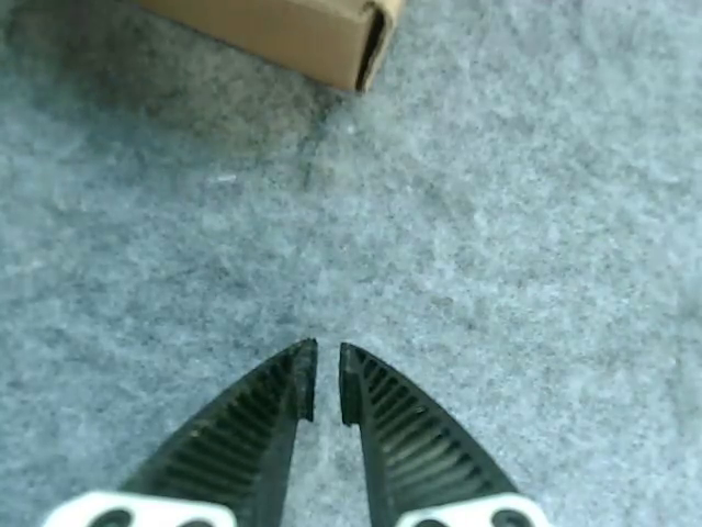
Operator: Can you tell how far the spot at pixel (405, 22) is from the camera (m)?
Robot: 0.138m
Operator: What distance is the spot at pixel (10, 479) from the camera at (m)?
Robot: 0.116m
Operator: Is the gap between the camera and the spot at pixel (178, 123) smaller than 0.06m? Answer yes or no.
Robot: No
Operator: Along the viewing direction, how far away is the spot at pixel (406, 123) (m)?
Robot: 0.135m
